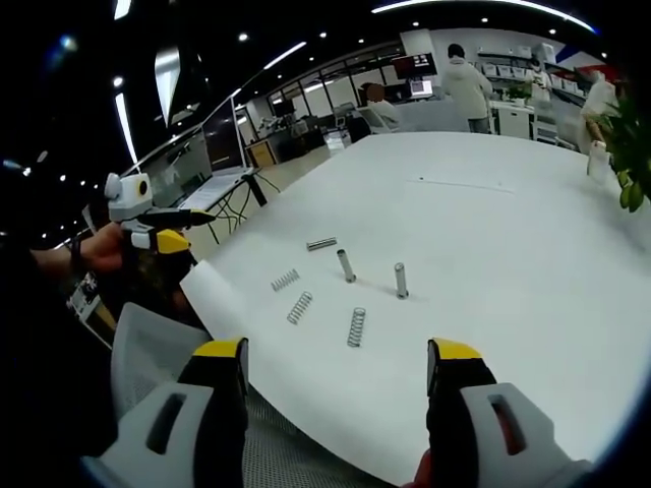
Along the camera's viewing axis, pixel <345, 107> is 4501 millimeters out.
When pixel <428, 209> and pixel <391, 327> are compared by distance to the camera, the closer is pixel <391, 327>.
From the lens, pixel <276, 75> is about 4188 millimeters away.
